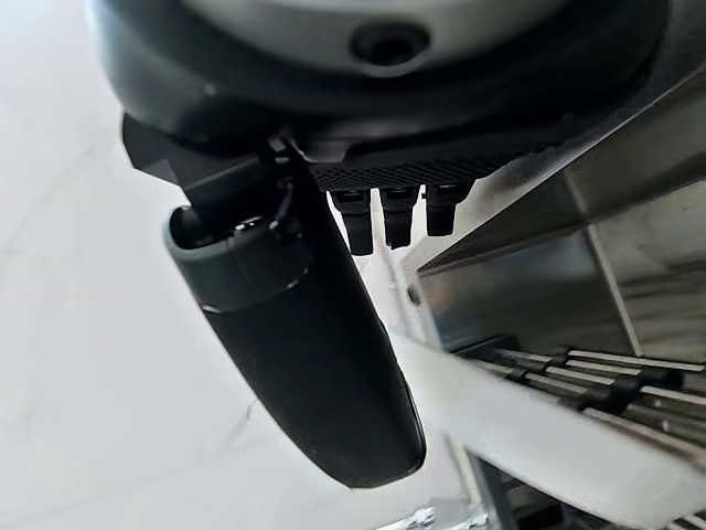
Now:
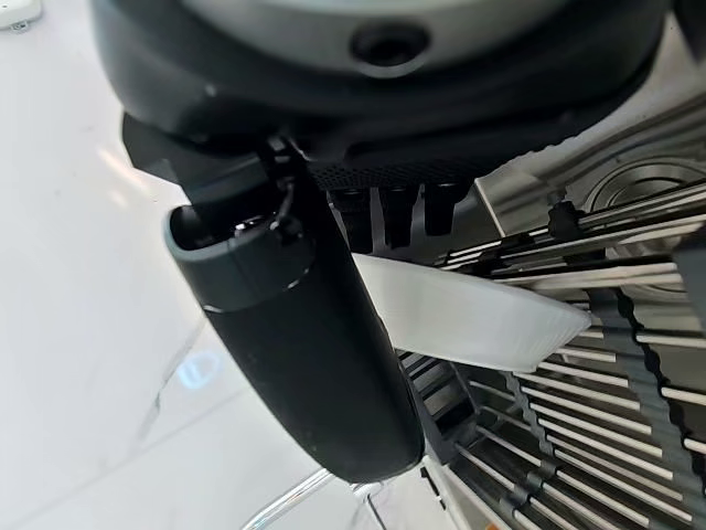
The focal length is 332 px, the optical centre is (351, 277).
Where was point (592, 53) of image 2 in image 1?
on the gripper
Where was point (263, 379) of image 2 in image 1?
on the gripper
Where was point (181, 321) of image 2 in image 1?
hidden
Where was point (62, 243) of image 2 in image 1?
hidden
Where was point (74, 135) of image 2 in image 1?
hidden
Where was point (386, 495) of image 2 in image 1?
out of view
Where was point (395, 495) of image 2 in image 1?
out of view
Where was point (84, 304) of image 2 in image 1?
hidden
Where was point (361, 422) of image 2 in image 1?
on the gripper
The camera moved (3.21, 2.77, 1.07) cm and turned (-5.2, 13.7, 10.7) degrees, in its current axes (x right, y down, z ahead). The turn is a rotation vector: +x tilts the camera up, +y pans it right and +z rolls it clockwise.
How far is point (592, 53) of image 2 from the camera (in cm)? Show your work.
In image 1: it moves with the camera, so can't triangulate
Depth ≈ 4.6 cm
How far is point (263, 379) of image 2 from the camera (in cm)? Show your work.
In image 1: it moves with the camera, so can't triangulate
Depth ≈ 6.5 cm
